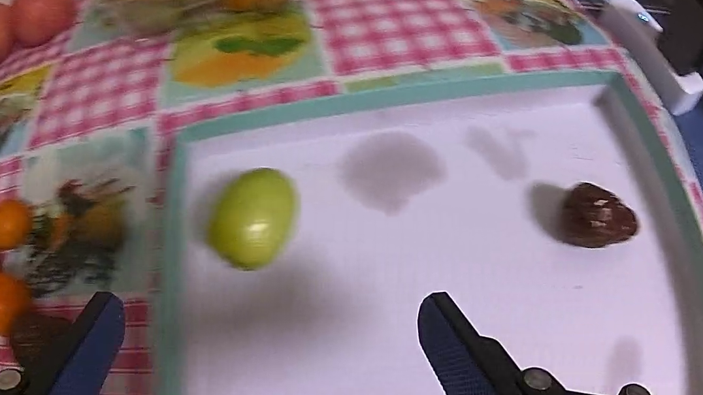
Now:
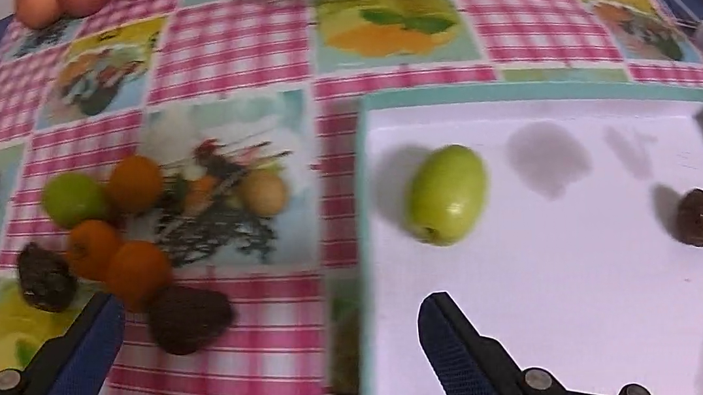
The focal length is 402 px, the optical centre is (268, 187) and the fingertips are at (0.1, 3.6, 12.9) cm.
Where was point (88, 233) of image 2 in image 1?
out of view
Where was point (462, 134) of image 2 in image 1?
[291, 154]
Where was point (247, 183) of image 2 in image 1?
[93, 218]
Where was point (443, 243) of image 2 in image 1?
[249, 268]
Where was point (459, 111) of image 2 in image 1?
[289, 132]
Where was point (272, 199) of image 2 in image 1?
[104, 232]
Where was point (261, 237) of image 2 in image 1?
[105, 267]
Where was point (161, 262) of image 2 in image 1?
[20, 293]
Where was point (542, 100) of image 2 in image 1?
[388, 108]
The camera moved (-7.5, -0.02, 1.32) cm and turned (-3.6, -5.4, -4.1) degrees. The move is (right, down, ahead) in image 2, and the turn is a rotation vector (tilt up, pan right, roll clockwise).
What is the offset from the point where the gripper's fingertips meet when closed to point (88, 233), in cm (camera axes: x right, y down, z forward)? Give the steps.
Match in image 1: out of view, so can't triangulate
Estimated depth ≈ 21.1 cm
Right of the camera ≈ -10.2 cm
Down from the camera ≈ 2.6 cm
From the fingertips = (right, down, depth) − fingertips = (-10.2, 2.6, 21.1) − (0.1, 3.6, 12.9) = (-10.3, -1.0, 8.2) cm
Is that point where the fingertips would close? no
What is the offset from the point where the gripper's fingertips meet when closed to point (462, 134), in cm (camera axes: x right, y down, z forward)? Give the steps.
Match in image 1: (291, 154)
Lens distortion: too large to triangulate
Estimated depth ≈ 21.1 cm
Right of the camera ≈ 11.2 cm
Down from the camera ≈ -3.1 cm
From the fingertips = (right, down, depth) − fingertips = (11.2, -3.1, 21.1) − (0.1, 3.6, 12.9) = (11.1, -6.7, 8.2) cm
Is that point where the fingertips would close? no
